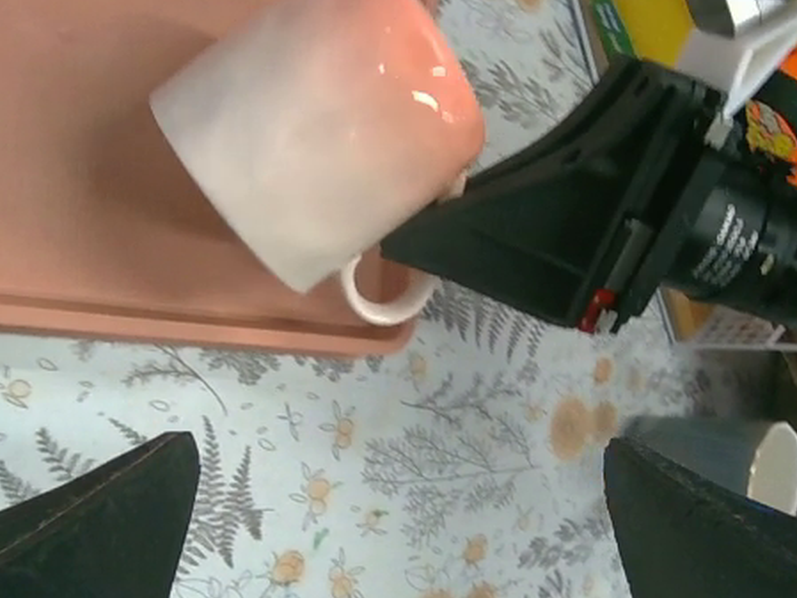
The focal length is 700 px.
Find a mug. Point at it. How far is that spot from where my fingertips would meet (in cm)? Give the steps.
Where the fingertips would meet: at (398, 451), depth: about 14.9 cm
Mug: at (331, 119), depth: about 21.1 cm
Ahead = object depth - fingertip depth = 21.1 - 14.9 = 6.2 cm
Right of the fingertips: about -2.1 cm
Down from the fingertips: about -9.3 cm
Distance = sqrt(ahead^2 + right^2 + down^2) = sqrt(6.2^2 + (-2.1)^2 + (-9.3)^2) = 11.4 cm
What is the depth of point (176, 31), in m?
0.30
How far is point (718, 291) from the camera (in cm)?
27.9
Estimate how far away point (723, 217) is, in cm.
25.6
